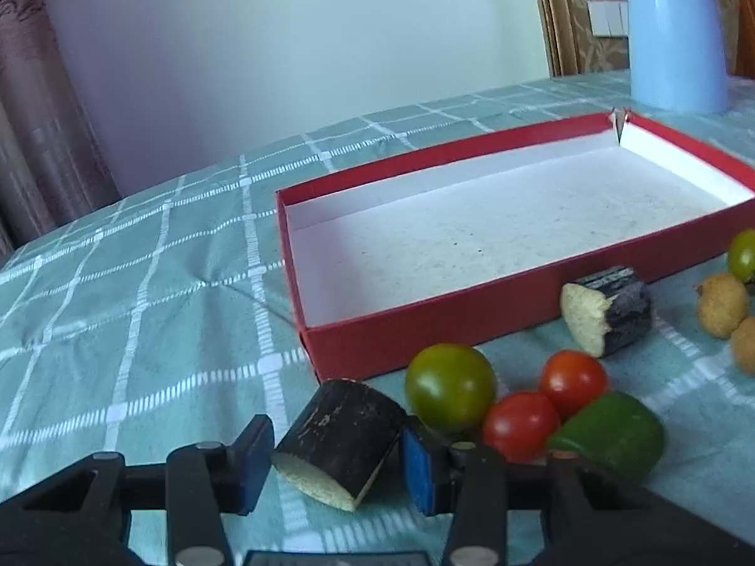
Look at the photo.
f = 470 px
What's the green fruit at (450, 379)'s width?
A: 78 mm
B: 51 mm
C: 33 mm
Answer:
C
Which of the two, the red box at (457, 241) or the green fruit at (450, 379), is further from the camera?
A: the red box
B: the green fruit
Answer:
A
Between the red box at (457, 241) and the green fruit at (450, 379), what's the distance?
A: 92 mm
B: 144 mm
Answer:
B
